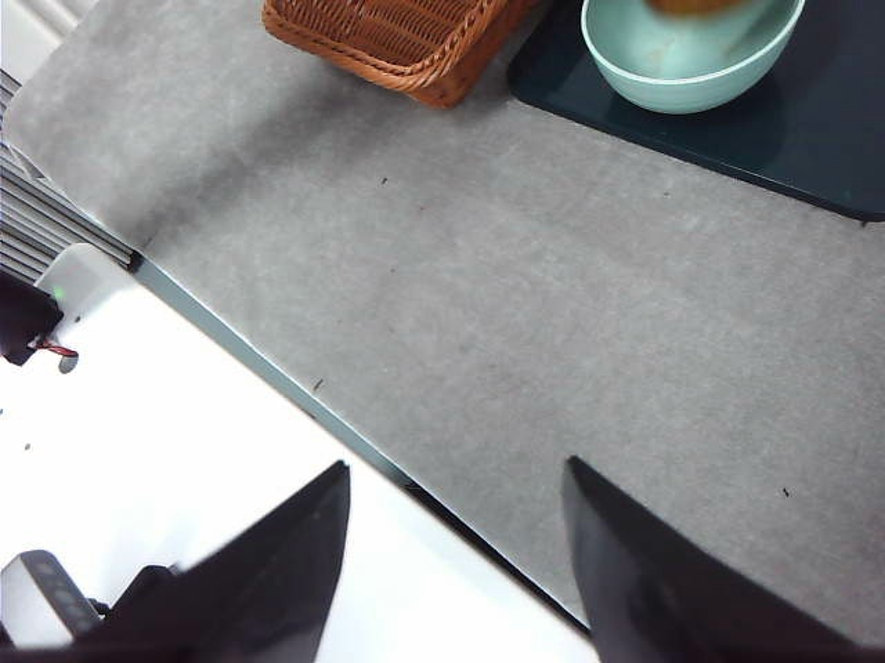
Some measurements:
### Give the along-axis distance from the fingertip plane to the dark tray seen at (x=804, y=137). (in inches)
Approx. 10.5 inches.

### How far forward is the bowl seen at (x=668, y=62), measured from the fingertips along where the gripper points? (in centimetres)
Roughly 33.3 centimetres.

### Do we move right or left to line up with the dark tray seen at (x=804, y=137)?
Hmm, right.

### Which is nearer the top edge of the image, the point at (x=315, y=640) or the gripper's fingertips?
The gripper's fingertips are closer to the top edge than the point at (x=315, y=640).

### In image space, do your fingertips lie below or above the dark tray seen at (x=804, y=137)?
In the camera image, the fingertips are below the dark tray seen at (x=804, y=137).

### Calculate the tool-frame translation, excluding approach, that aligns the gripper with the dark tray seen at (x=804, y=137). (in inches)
You'd move 7.8 inches to the right and 1.8 inches up.

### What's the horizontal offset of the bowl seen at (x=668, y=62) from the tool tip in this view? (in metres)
Roughly 0.138 metres to the right.

